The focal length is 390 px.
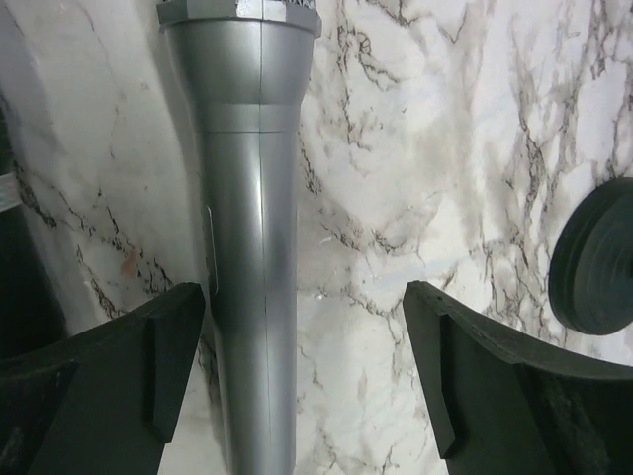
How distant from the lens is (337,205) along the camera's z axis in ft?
0.582

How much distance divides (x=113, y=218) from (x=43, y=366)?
0.082 metres

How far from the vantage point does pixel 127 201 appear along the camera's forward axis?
0.143m

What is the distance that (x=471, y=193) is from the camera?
0.206m

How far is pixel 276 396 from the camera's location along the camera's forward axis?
0.154 metres

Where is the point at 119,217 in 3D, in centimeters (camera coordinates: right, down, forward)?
(-7.4, -0.8, 14.4)

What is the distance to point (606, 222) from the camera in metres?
0.235

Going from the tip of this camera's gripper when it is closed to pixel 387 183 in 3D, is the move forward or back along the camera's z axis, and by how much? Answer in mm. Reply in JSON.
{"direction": "forward", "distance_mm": 35}

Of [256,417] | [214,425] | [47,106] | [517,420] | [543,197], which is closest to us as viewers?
[517,420]

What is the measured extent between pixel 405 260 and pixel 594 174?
0.477 ft

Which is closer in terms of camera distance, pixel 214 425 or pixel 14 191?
pixel 14 191

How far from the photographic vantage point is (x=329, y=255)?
0.600 feet

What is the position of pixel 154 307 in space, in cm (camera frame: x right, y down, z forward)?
(-4.8, 2.0, 11.3)

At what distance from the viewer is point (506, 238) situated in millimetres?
226

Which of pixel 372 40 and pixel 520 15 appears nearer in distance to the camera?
pixel 372 40

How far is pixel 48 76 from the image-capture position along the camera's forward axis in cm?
12.5

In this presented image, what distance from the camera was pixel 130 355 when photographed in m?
0.091

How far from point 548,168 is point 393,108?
0.113m

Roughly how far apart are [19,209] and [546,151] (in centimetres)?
25.1

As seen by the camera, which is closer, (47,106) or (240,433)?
(47,106)

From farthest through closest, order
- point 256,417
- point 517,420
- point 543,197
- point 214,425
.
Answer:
point 543,197
point 214,425
point 256,417
point 517,420

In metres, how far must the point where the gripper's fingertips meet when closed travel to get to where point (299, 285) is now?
0.032

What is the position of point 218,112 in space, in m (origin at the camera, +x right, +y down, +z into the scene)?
(-0.030, -0.038, 0.114)

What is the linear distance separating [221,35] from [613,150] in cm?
25.4

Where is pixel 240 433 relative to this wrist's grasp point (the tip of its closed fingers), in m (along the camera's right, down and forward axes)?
(-0.026, 0.060, 0.008)

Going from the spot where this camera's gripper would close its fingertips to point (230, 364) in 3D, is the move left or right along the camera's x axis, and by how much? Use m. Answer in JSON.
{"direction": "left", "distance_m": 0.027}

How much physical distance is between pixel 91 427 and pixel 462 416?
81mm
